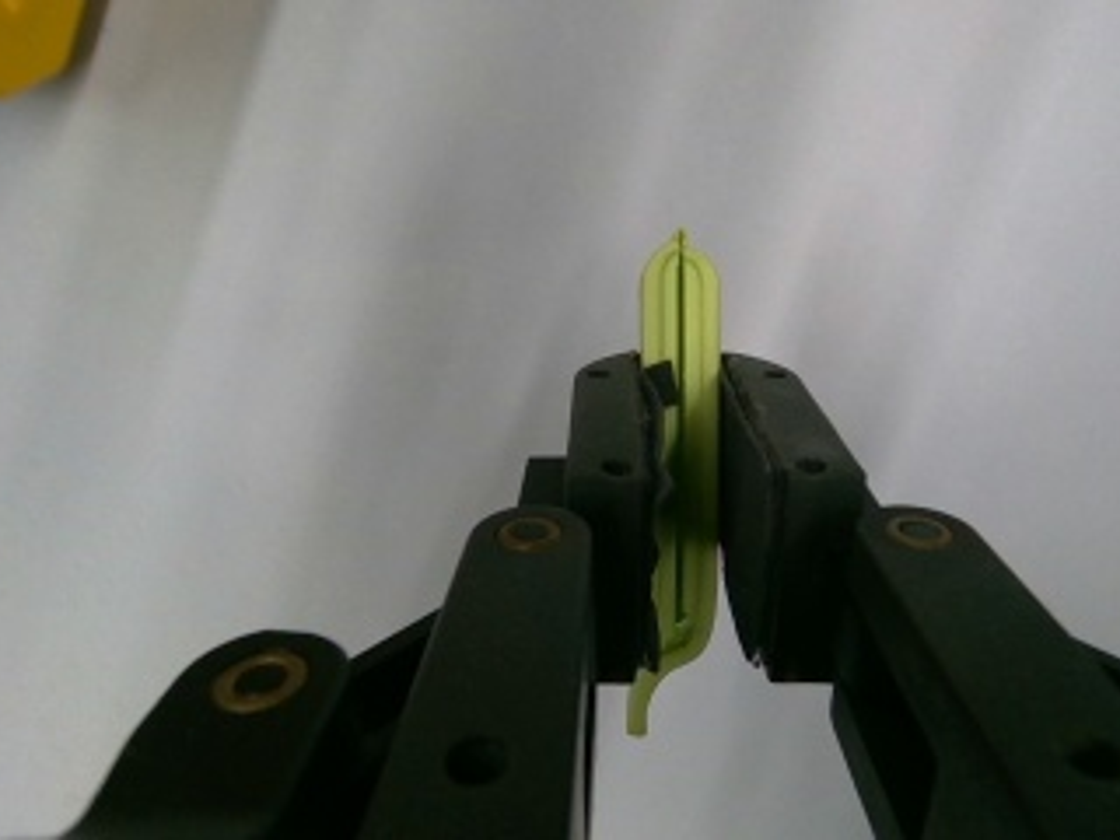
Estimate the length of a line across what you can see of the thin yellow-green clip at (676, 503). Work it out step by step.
True size ≈ 5.8 cm
Opposite edges: (671, 671), (685, 233)
Size in the image = √((685 − 671)² + (671 − 233)²) = 438 px
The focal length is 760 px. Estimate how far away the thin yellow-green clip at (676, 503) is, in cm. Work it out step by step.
Depth = focal length × true size ÷ size in the image = 760 × 5.8 ÷ 438 = 10.1 cm
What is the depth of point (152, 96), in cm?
16.5
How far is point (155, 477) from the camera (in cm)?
17.2
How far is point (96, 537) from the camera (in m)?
0.17
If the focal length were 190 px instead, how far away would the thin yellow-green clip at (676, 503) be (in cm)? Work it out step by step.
Depth = focal length × true size ÷ size in the image = 190 × 5.8 ÷ 438 = 2.5 cm
